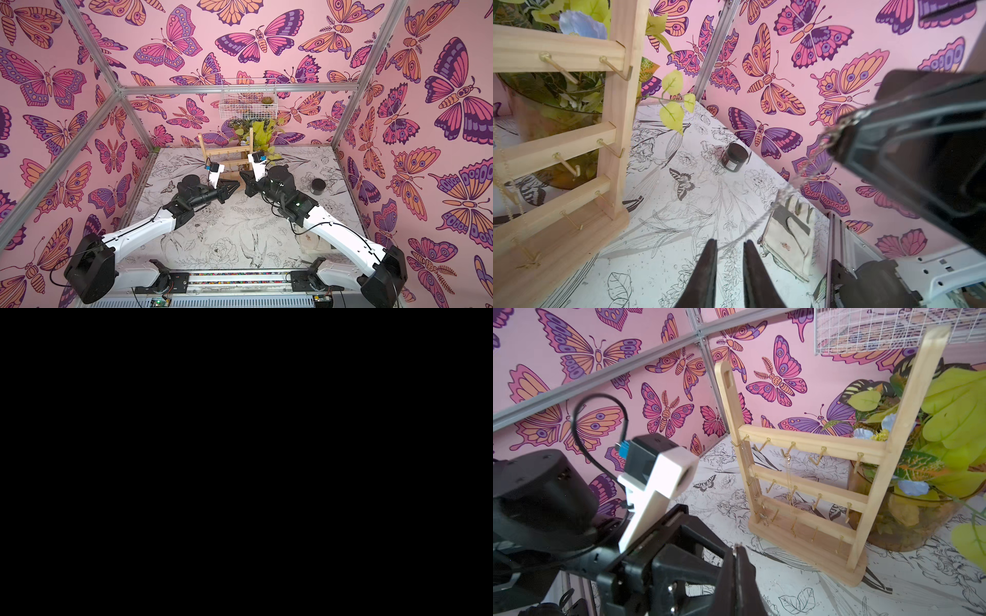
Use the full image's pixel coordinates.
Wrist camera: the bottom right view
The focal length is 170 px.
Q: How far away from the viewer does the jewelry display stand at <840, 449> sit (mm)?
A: Approximately 212 mm
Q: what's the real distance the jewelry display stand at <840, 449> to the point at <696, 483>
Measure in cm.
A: Approximately 51.3 cm
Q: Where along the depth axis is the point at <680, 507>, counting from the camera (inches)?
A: Approximately 7.9 in
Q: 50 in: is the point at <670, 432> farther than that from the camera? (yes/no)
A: No
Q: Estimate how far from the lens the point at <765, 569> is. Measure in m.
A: Approximately 0.378 m
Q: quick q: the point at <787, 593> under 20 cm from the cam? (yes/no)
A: No
